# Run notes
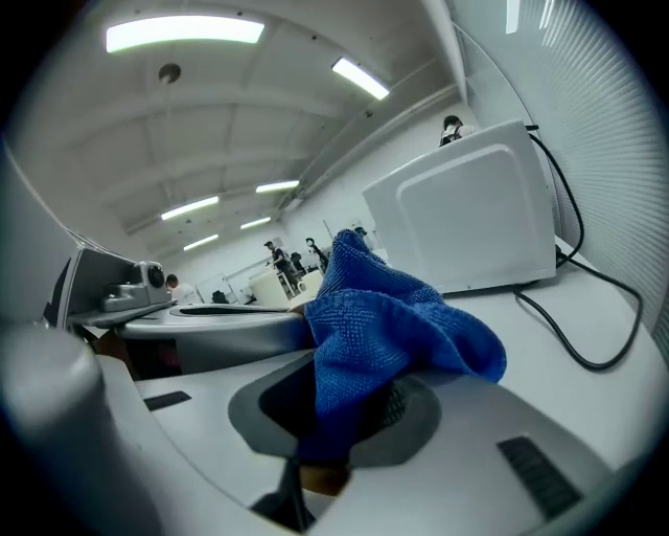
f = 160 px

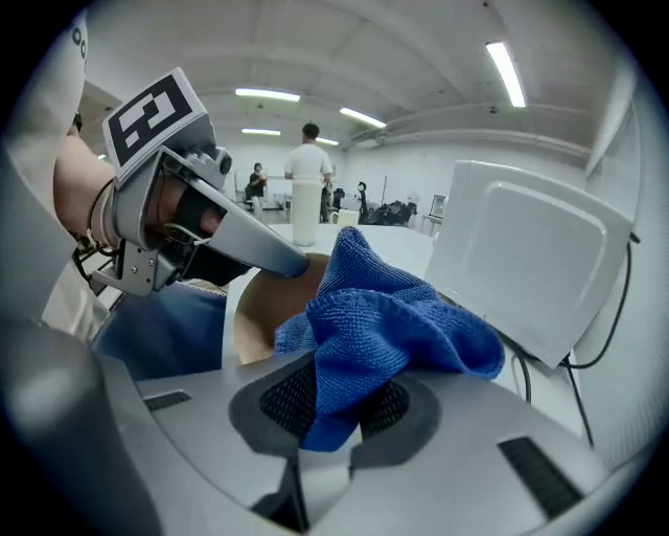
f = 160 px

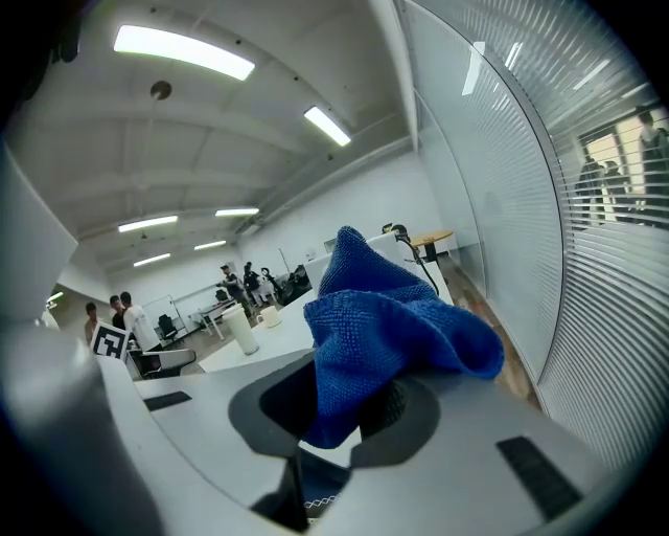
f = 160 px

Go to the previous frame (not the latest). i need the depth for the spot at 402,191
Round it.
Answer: Somewhere near 13 feet.
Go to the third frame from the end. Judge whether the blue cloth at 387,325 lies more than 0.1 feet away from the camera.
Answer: Yes
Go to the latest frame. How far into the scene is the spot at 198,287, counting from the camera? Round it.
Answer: Somewhere near 13 feet.
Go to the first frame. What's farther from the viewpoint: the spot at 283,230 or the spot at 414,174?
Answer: The spot at 283,230 sits farther back.
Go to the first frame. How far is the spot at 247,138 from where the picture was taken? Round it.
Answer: That's 7 feet.
